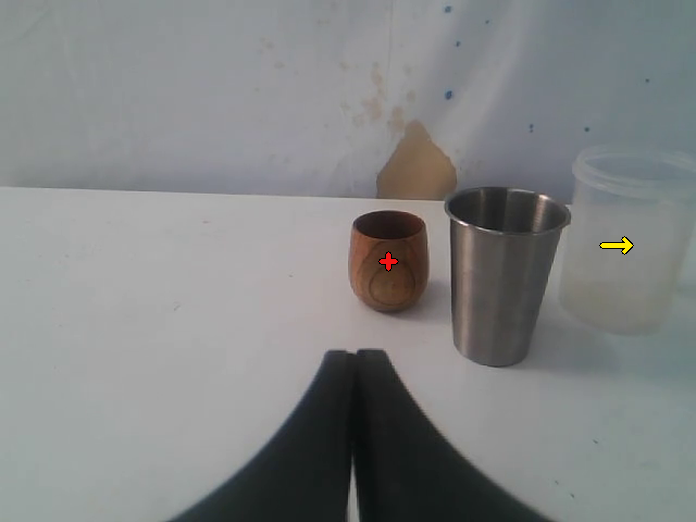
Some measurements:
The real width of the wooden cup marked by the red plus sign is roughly 3 inches.
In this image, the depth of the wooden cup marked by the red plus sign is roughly 18 inches.
